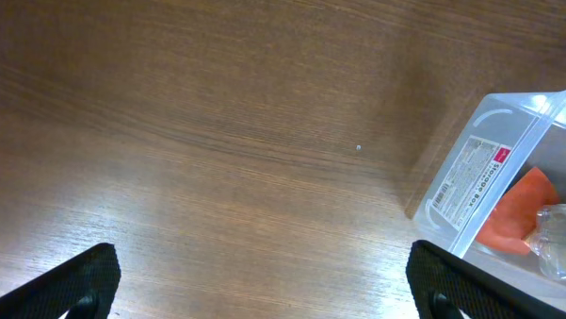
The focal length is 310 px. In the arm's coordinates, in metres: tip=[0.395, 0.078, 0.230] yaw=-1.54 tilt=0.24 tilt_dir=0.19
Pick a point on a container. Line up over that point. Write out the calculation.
Container: pixel (512, 138)
Going straight down, the gripper lands at: (273, 133)
Offset right in the picture ~ 0.194 m
Offset up in the picture ~ 0.013 m
Picture right, in the arm's axes = (cos(yaw), sin(yaw)) = (cos(-1.54), sin(-1.54)) = (0.031, -1.000)
Picture up, in the arm's axes = (-sin(yaw), cos(yaw)) = (1.000, 0.031)
Move = offset right * picture right + offset up * picture up = 0.194 * (0.031, -1.000) + 0.013 * (1.000, 0.031) = (0.019, -0.194) m
Target = tip + move = (0.395, 0.078) + (0.019, -0.194) = (0.414, -0.116) m
Length of the move = sqrt(0.019**2 + (-0.194)**2) = 0.195 m
Lined up already (within 0.02 m)? 0.195 >= 0.02, so no
